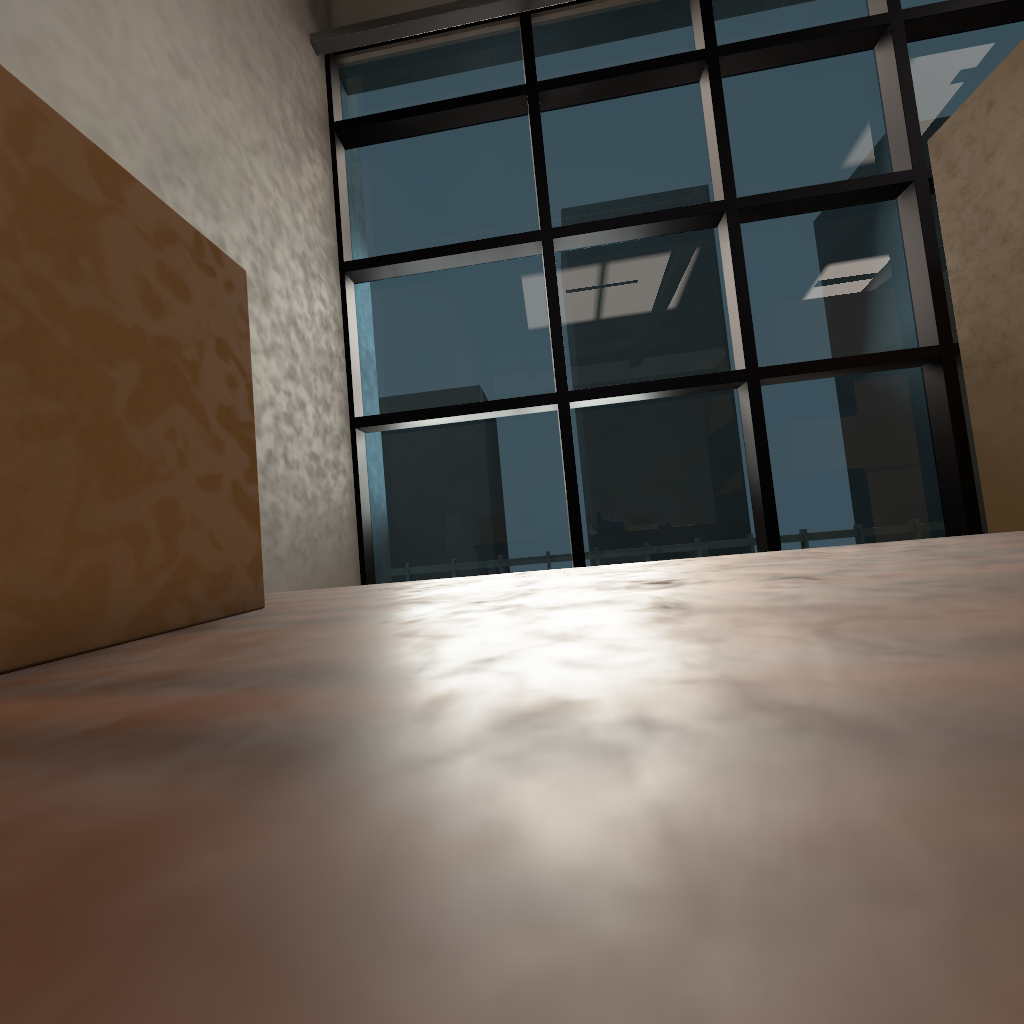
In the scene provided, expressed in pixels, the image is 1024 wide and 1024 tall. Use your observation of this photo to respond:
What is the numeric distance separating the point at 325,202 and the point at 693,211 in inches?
69.09

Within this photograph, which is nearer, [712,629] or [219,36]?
[712,629]

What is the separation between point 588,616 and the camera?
180 millimetres

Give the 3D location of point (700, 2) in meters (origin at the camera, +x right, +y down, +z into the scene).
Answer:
(0.894, -2.415, 2.063)

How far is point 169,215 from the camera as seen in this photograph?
0.883 ft

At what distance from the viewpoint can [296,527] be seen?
1628mm

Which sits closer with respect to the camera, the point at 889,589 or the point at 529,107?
the point at 889,589

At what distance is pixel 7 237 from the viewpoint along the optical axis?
0.185m

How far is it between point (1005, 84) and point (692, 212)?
0.977 m

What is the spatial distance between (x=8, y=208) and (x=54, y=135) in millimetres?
54

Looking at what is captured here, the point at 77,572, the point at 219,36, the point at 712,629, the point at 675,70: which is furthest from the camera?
the point at 675,70

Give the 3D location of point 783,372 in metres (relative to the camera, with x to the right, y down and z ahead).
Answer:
(1.210, -0.622, 1.939)

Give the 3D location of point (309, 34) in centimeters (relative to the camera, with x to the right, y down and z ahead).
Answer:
(-98.6, -232.6, 212.0)

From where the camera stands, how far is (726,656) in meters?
0.112

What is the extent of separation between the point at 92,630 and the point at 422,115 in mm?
2870

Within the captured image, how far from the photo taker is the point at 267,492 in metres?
1.483

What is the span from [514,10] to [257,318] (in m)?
2.000

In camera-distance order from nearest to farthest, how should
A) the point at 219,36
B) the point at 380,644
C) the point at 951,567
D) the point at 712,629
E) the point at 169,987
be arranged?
the point at 169,987 < the point at 712,629 < the point at 380,644 < the point at 951,567 < the point at 219,36

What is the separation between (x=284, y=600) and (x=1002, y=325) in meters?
2.031

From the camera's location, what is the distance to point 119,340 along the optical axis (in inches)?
9.03

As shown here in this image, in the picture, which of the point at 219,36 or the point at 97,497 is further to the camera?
the point at 219,36

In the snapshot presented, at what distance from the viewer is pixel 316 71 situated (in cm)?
215.7

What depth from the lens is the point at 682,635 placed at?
0.136 metres
